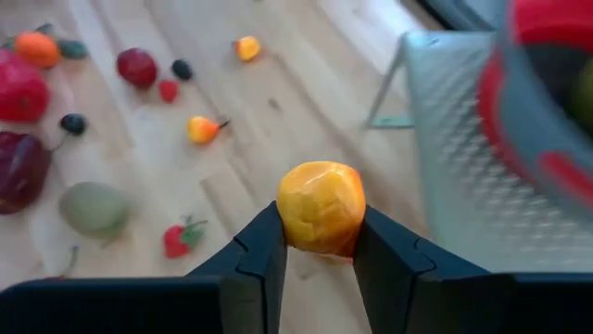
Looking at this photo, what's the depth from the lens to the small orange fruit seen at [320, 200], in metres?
I'd say 0.086 metres.
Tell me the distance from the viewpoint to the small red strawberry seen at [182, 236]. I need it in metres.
Somewhere near 0.301 metres.
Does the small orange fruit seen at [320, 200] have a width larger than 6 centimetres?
No
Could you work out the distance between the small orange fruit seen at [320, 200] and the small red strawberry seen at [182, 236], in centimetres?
About 25.4 centimetres apart.
